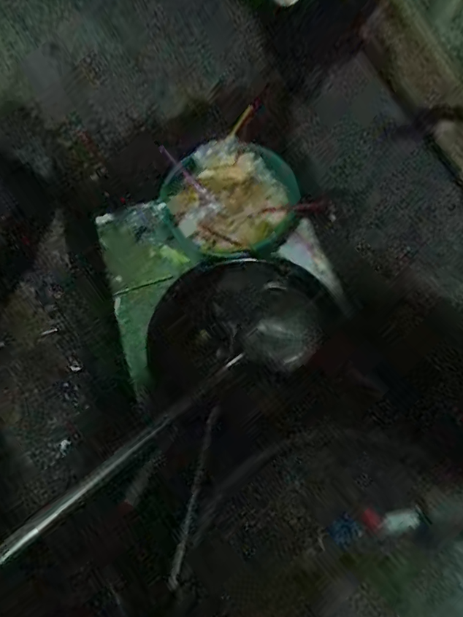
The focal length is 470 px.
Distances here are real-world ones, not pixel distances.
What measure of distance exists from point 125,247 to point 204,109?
0.271 metres

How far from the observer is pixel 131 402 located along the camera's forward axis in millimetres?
698

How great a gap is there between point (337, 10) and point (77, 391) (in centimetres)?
68.4

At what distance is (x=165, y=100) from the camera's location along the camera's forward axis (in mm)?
743

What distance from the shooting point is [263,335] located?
724 mm

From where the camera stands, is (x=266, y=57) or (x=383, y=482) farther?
(x=266, y=57)

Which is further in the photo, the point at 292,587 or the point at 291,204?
the point at 291,204

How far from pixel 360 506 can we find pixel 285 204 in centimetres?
48.3

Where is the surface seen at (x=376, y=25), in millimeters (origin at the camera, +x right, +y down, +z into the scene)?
(224, -438, 733)

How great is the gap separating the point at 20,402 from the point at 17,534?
16.9 cm

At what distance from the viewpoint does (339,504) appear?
1.818 ft

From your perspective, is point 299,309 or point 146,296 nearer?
point 299,309

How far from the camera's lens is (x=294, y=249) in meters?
0.852

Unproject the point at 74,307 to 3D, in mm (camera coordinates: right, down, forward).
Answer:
(-216, -2, 651)

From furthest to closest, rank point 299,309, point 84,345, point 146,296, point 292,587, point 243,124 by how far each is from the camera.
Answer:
point 146,296, point 243,124, point 299,309, point 84,345, point 292,587

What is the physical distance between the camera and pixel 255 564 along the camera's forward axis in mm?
529

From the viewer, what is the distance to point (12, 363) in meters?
0.568

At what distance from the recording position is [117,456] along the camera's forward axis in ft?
1.778

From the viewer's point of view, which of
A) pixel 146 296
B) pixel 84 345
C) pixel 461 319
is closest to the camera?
pixel 461 319

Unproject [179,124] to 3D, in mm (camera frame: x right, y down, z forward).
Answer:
(-86, -304, 781)

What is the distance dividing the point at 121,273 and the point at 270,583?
0.559 m

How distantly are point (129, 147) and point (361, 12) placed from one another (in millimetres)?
410

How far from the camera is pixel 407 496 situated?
54.8 cm
